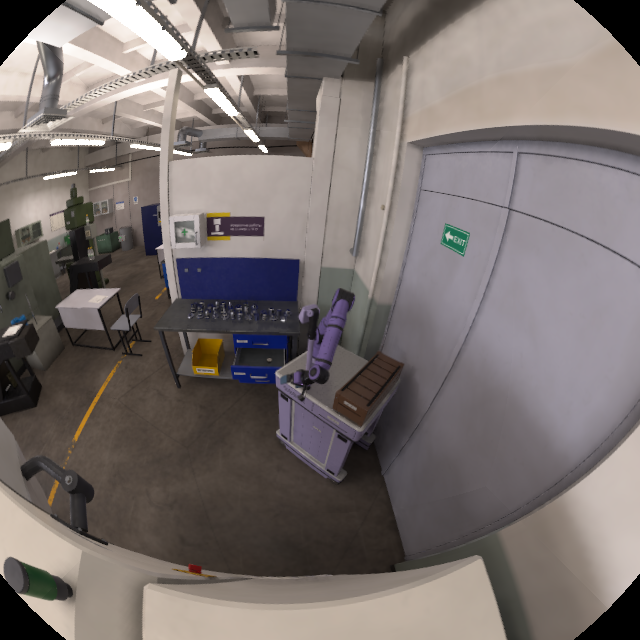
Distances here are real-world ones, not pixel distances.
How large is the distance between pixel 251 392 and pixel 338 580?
2.208 metres

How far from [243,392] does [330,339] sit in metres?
1.853

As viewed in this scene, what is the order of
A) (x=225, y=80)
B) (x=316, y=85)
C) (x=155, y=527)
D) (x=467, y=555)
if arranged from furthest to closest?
(x=225, y=80), (x=316, y=85), (x=155, y=527), (x=467, y=555)

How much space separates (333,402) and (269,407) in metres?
1.264

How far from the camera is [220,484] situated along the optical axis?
1.632m

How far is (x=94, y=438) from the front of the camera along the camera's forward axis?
1.578 meters

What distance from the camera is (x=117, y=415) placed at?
6.275 ft

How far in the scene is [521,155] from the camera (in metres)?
0.597

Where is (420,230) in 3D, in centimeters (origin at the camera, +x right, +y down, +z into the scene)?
(68.4, -60.9, 150.4)

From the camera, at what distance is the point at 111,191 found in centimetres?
598.7

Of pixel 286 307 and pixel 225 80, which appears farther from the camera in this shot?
pixel 225 80

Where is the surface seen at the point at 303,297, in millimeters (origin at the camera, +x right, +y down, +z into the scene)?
(-183, -250, 2724)

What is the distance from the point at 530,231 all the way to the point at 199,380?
3152 millimetres

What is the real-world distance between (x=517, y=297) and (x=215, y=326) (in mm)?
2205

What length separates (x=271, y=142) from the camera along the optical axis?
248.39 inches

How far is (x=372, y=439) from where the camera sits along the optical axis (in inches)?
79.04

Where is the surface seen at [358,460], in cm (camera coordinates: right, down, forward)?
(35.6, 130.1, 200.5)

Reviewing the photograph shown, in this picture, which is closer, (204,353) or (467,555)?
(467,555)

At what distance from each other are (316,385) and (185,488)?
4.909ft

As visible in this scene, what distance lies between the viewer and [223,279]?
242.9 centimetres

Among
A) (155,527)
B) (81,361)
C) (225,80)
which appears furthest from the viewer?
(225,80)

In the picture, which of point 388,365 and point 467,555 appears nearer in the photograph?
point 467,555

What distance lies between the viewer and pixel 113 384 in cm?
224.1
